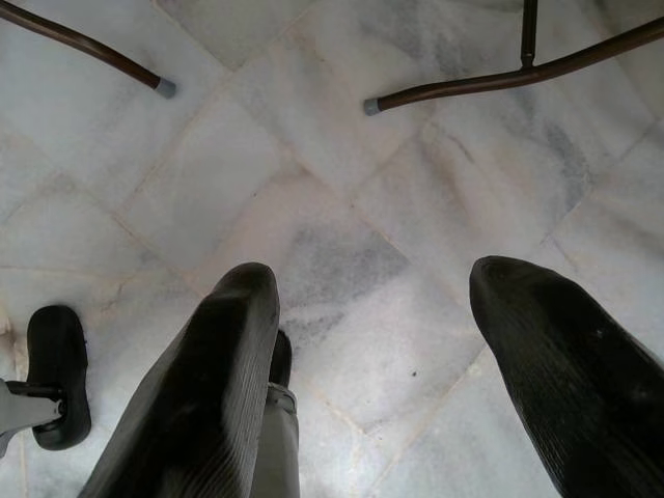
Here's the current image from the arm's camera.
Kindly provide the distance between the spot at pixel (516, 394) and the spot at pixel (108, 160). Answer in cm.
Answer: Approx. 69.0 centimetres
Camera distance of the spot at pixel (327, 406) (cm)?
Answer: Approx. 63.1 centimetres
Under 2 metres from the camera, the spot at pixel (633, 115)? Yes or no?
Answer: Yes
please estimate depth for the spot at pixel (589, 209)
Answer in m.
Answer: Approx. 0.717 metres
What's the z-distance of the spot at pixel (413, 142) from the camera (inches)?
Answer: Approx. 27.1 inches
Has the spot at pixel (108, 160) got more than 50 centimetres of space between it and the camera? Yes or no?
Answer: Yes
